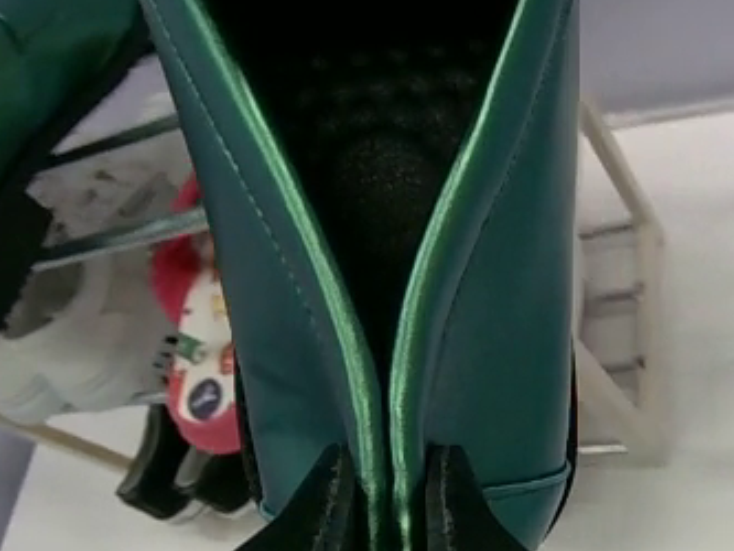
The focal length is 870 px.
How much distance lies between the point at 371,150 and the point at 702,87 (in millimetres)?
560

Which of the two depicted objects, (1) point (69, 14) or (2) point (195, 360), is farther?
(2) point (195, 360)

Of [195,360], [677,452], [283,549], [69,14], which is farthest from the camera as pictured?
[677,452]

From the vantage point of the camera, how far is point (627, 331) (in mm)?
615

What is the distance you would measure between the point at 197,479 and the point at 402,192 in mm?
518

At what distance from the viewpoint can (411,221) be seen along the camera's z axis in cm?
18.1

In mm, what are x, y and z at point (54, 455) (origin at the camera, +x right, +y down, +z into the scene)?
(-324, 188, 914)

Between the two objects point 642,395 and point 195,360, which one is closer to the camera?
point 195,360

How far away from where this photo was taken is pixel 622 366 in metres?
0.603

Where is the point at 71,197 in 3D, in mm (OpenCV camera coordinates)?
(-145, -38, 446)

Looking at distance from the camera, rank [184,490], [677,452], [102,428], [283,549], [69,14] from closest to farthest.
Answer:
[283,549] < [69,14] < [677,452] < [184,490] < [102,428]

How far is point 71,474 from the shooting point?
883 millimetres

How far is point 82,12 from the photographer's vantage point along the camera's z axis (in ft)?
1.350

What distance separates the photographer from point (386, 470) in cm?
12.2

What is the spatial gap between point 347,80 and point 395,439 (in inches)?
3.94

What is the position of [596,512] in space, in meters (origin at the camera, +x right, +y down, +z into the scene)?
(0.155, 0.160, 0.570)

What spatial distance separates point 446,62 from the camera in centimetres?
19.9

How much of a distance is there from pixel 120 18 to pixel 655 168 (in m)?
0.425

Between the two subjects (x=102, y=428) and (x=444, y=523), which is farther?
(x=102, y=428)

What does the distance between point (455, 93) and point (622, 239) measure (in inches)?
19.06

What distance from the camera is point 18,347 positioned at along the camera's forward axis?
55.6 centimetres

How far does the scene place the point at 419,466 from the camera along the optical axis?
0.124 m

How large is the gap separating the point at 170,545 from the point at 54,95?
0.478 m
